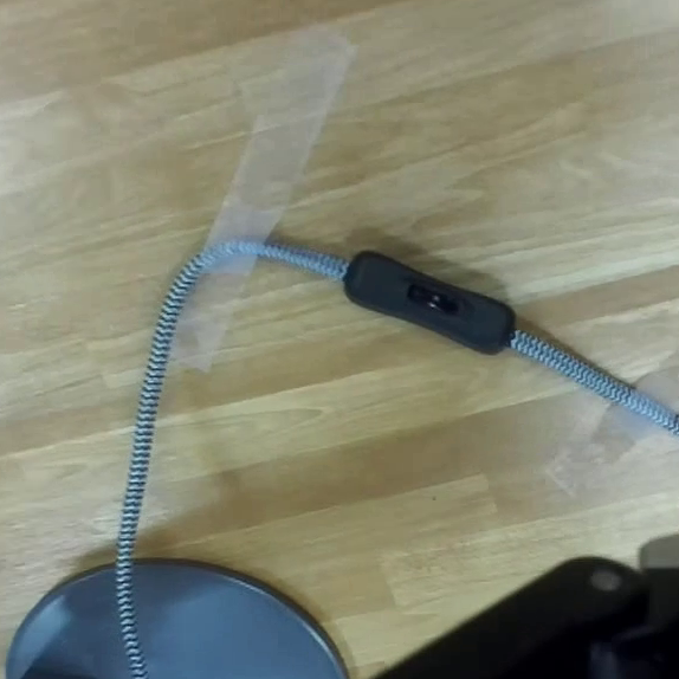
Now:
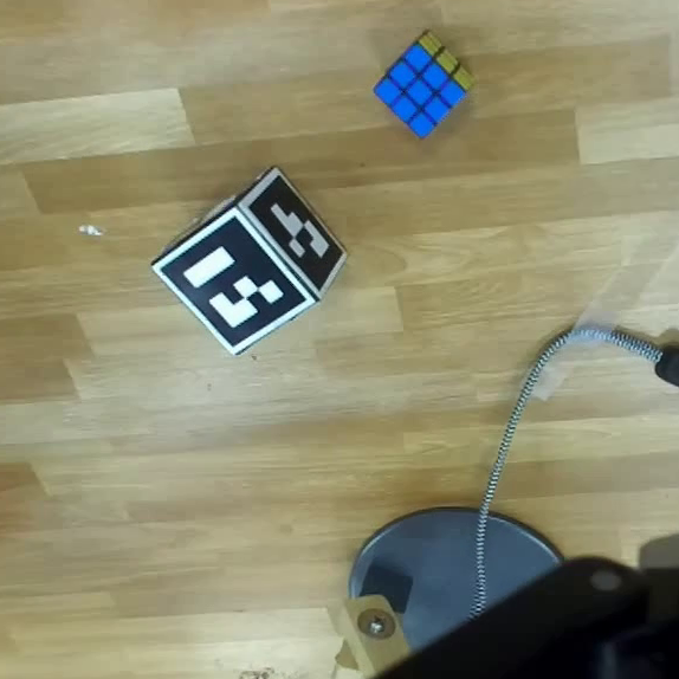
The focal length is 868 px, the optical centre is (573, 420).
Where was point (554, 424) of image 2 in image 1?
[232, 407]
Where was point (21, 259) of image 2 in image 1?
out of view
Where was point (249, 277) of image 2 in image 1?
out of view
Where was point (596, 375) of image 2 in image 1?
[271, 319]
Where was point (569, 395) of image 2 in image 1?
[241, 358]
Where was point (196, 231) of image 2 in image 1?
out of view
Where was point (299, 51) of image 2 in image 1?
out of view
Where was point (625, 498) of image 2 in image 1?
[374, 510]
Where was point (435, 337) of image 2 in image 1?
[13, 292]
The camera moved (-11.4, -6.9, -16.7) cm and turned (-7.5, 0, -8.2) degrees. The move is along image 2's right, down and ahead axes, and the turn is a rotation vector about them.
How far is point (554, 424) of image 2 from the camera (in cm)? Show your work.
Same point in image 1: (232, 407)
Lens distortion: small
Corrected for the turn = (232, 407) rotated by (7.5, 0, 8.2) degrees = (241, 243)
Disparity in x = 241 − 554 = -313 px
Pixels from centre = 241 − 573 = -332 px
Depth = (focal length × move right − pixels from centre × move ahead) ÷ disparity = (868 × (-11.4) − (-332) × (-16.7)) ÷ (-313) = (-9895.2 − 5544.4) ÷ (-313) = -15439.6 ÷ (-313) = 49.3 cm
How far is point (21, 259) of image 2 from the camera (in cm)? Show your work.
Same point in image 1: out of view, so can't triangulate
Depth by eye ≈ 44.6 cm
